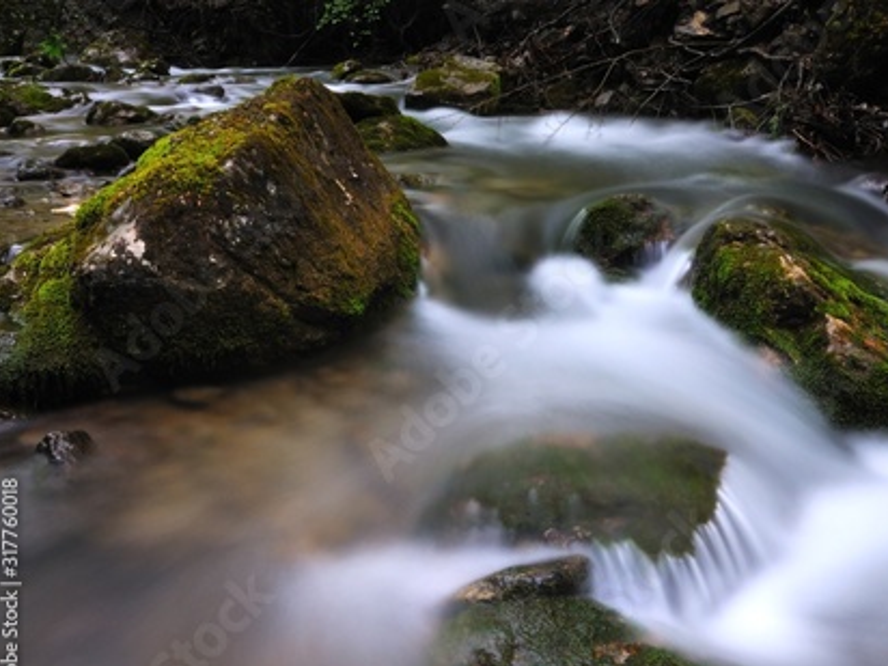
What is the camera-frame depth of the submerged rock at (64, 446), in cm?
319.9
